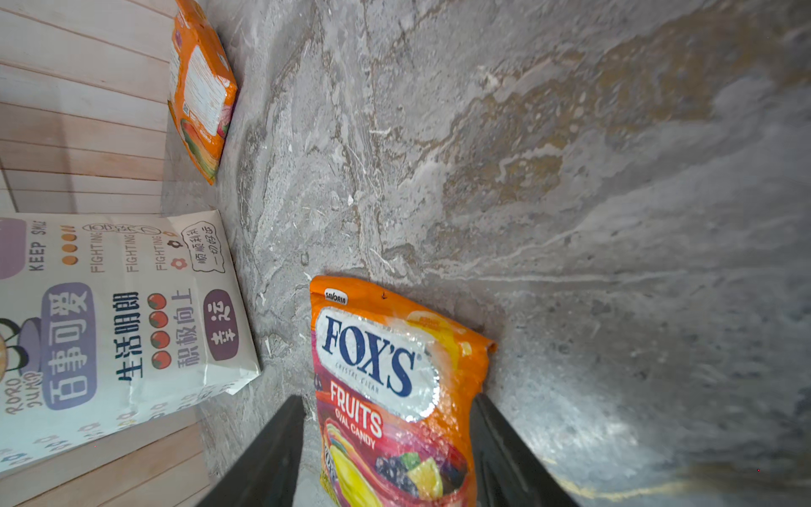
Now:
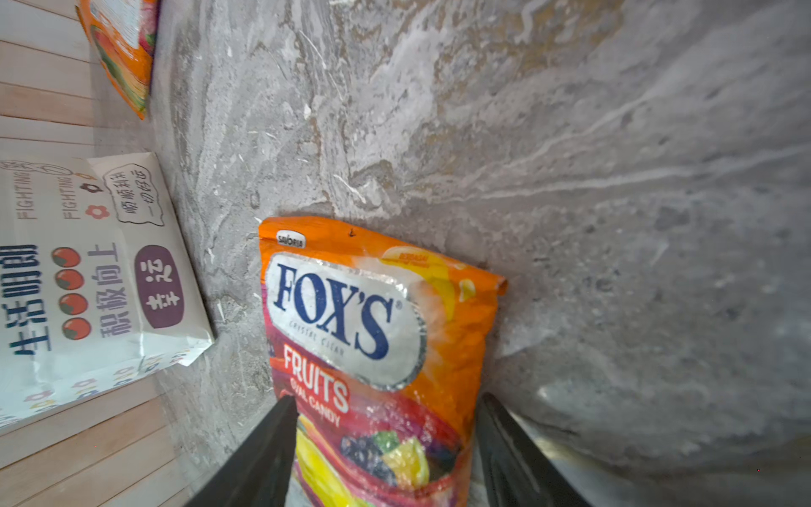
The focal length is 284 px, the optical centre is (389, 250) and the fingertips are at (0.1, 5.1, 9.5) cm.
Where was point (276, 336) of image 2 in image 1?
[323, 373]
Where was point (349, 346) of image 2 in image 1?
[382, 385]
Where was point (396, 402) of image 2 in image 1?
[418, 430]
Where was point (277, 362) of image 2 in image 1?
[323, 395]
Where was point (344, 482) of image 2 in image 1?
[378, 495]
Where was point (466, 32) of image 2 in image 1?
[464, 169]
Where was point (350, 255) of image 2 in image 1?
[383, 315]
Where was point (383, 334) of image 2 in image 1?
[408, 378]
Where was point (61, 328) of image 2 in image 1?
[151, 359]
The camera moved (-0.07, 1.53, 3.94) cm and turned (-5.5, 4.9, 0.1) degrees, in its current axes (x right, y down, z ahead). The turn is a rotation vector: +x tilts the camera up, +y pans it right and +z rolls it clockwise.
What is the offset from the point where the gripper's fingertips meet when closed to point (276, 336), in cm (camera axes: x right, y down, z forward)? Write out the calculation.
Same point in image 1: (323, 373)
Lens distortion: small
Without the rotation = (323, 373) rotated by (5.5, -4.9, -0.1) degrees = (300, 344)
Shift in x = 300 − 276 = 24 px
Pixels from centre = 300 − 389 = -89 px
Depth = (focal length × move right − pixels from centre × move ahead) / shift = (284 × (-0.07) − (-89) × 3.94) / 24 = (-19.88 − (-350.66)) / 24 = 330.78 / 24 = 13.8 cm
Right of the camera ≈ -5.5 cm
Down from the camera ≈ 3.9 cm
From the fingertips = (right, down, depth) − fingertips = (-5.5, 3.9, 13.8) − (0.1, 5.1, 9.5) = (-5.6, -1.2, 4.3) cm
Between the fingers? no
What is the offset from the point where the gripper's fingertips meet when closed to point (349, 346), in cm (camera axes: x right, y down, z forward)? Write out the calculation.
Same point in image 1: (382, 385)
Lens distortion: small
Without the rotation = (382, 385) rotated by (5.5, -4.9, -0.1) degrees = (359, 354)
Shift in x = 359 − 349 = 10 px
Pixels from centre = 359 − 389 = -30 px
Depth = (focal length × move right − pixels from centre × move ahead) / shift = (284 × (-0.07) − (-30) × 3.94) / 10 = (-19.88 − (-118.2)) / 10 = 98.32 / 10 = 9.8 cm
Right of the camera ≈ -1.4 cm
Down from the camera ≈ 3.1 cm
From the fingertips = (right, down, depth) − fingertips = (-1.4, 3.1, 9.8) − (0.1, 5.1, 9.5) = (-1.5, -2.0, 0.3) cm
Between the fingers? maybe
